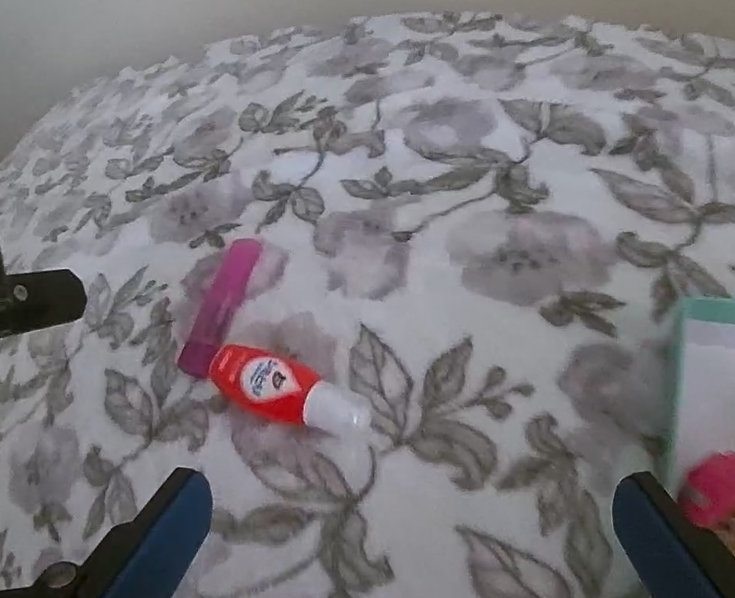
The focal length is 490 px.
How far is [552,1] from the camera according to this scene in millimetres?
362

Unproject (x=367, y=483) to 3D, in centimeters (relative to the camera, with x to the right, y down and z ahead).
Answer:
(-0.1, 7.1, 17.7)

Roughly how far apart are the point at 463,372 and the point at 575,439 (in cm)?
5.3

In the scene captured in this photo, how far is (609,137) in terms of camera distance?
23.7 centimetres

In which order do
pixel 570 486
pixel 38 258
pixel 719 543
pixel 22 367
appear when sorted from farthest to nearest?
pixel 38 258 → pixel 22 367 → pixel 570 486 → pixel 719 543

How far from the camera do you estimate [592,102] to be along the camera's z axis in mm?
267

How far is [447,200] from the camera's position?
0.249 meters

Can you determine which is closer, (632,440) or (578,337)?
(632,440)

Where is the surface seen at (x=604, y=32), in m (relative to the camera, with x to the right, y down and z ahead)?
(0.186, -0.222, 0.317)

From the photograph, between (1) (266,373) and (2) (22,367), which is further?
(2) (22,367)

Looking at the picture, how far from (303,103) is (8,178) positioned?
19.24 inches

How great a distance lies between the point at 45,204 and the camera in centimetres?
41.6

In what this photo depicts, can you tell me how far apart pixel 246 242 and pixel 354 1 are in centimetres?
33.7

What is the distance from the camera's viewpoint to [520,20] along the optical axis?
1.163ft

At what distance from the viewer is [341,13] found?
0.457 metres

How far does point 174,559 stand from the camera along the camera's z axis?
8.5cm

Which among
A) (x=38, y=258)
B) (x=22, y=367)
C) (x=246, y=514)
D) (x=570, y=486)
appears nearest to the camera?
(x=570, y=486)

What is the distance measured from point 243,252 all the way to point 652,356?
0.208m

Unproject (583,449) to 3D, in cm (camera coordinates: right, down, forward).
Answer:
(8.0, 5.6, 16.1)

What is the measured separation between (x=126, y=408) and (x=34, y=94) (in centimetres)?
89.0

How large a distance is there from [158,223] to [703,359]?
31.8 cm

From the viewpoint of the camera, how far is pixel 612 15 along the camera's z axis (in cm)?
34.5

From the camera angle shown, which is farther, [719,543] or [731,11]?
[731,11]
